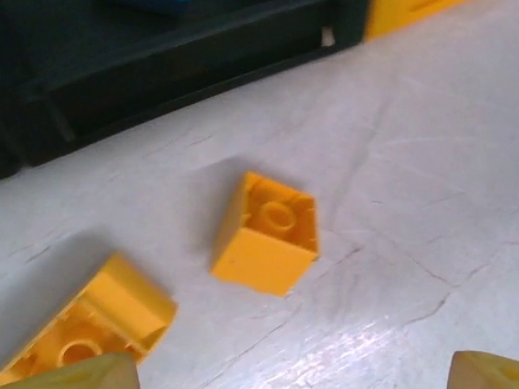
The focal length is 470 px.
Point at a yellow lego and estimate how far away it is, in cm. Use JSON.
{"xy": [267, 242], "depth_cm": 16.2}
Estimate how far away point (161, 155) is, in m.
0.18
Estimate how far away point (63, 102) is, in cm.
12.8
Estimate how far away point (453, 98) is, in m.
0.22
